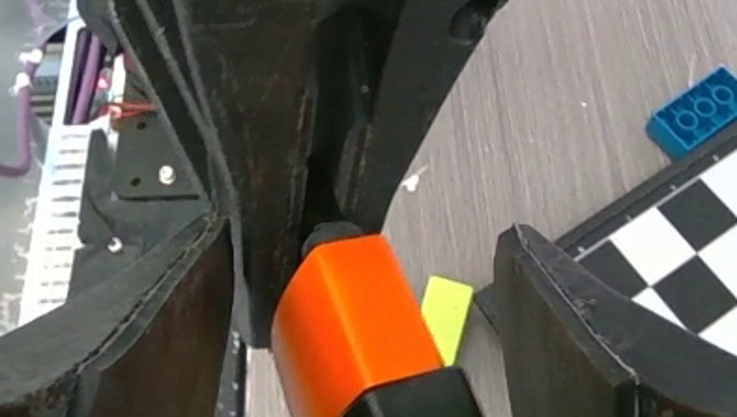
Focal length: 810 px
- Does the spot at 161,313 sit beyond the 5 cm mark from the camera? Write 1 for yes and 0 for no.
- 1
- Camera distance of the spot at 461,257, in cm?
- 48.7 cm.
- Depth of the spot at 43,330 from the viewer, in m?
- It's 0.093 m away.
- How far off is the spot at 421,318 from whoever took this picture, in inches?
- Estimated at 4.7 in.
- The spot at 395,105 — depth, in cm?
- Approximately 12.6 cm.
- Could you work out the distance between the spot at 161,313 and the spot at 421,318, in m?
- My estimate is 0.038 m.
